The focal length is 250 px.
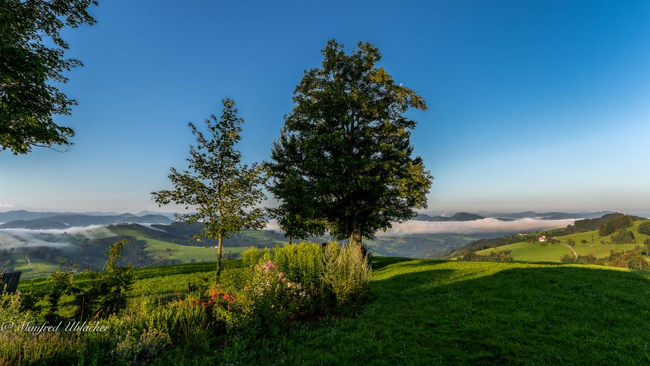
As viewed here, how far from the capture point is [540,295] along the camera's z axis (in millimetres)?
9570

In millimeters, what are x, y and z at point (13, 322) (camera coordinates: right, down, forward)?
(-7072, 3163, 5770)

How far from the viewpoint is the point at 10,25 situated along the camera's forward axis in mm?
11094

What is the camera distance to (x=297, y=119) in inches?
805

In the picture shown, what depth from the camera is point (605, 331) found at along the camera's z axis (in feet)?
20.6

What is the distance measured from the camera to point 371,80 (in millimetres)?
18828

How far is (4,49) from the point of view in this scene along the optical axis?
10273 mm

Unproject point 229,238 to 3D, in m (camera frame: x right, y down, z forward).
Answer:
(-4.59, 2.66, 12.22)

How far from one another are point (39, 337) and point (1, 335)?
0.57 metres

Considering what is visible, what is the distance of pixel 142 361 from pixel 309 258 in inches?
217

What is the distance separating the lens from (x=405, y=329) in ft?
21.6

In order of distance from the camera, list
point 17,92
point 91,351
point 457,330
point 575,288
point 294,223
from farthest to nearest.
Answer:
point 294,223 → point 17,92 → point 575,288 → point 457,330 → point 91,351

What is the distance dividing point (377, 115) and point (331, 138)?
428cm

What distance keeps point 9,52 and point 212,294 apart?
1388 cm

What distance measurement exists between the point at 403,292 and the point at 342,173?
323 inches

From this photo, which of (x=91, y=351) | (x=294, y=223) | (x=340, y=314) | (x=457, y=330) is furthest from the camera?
(x=294, y=223)

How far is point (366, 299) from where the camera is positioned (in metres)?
9.59

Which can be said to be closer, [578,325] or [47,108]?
[578,325]

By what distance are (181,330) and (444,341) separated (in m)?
6.35

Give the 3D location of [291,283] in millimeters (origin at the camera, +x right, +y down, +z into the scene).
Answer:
(-1091, 3264, 8273)

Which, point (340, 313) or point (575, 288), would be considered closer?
point (340, 313)

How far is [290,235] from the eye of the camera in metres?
20.8

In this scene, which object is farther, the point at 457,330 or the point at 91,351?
the point at 457,330
